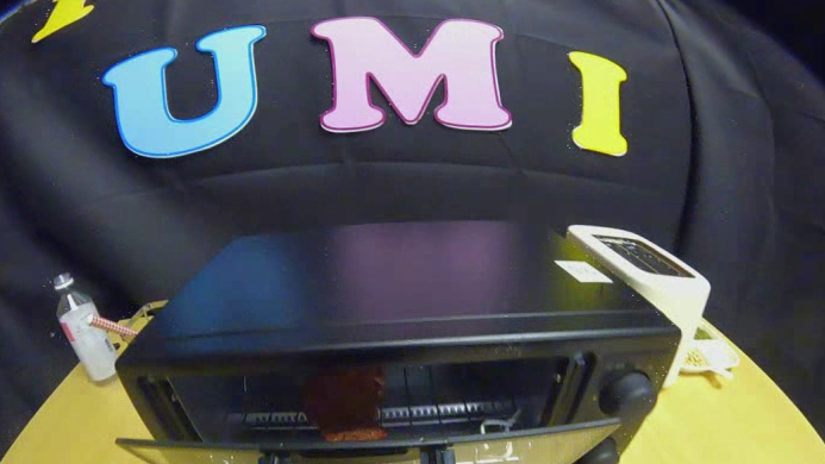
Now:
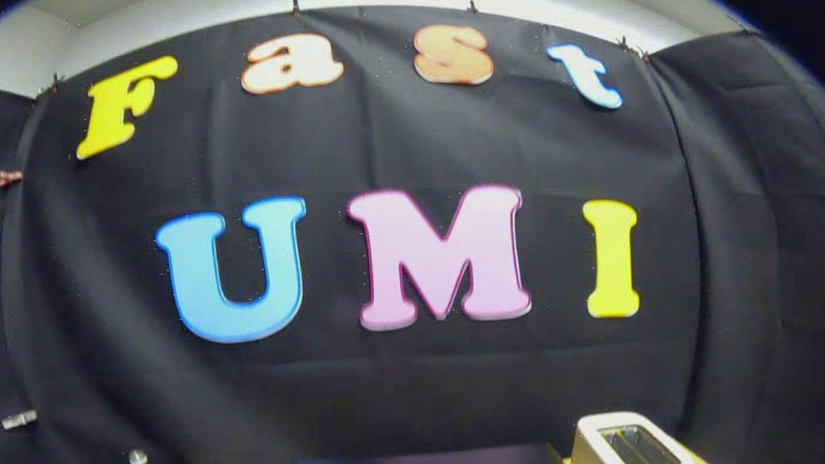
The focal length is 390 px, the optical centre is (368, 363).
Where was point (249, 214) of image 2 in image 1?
[204, 43]
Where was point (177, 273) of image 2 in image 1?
[123, 102]
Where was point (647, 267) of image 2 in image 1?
[636, 120]
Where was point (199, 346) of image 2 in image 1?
[143, 169]
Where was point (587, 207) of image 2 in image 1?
[574, 55]
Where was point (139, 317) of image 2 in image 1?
[81, 155]
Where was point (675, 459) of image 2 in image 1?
[685, 273]
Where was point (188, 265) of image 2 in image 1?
[135, 94]
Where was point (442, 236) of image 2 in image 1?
[415, 53]
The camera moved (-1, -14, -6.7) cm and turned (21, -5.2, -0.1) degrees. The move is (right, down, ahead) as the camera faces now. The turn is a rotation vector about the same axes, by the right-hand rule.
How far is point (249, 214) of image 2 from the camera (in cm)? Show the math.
In image 1: (204, 43)
Lens distortion: too large to triangulate
Depth ≈ 70.3 cm
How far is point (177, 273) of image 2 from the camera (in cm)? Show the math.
In image 1: (123, 102)
Lens distortion: too large to triangulate
Depth ≈ 72.2 cm
